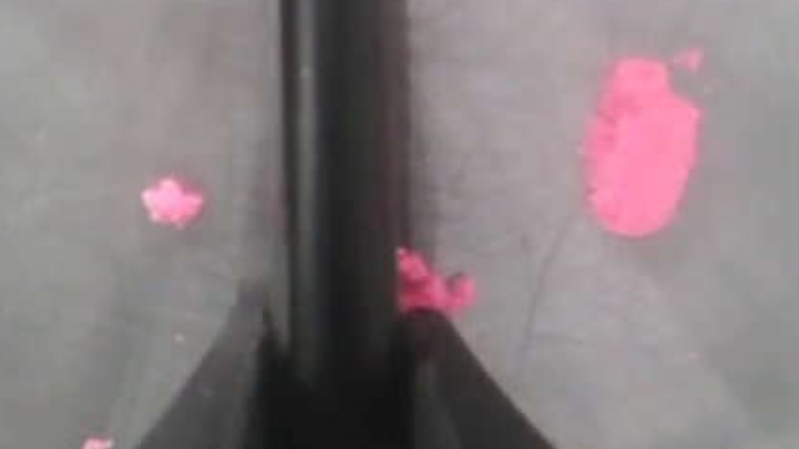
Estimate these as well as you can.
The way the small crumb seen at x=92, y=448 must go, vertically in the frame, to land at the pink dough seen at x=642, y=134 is up.
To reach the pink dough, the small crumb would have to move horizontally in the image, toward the right.
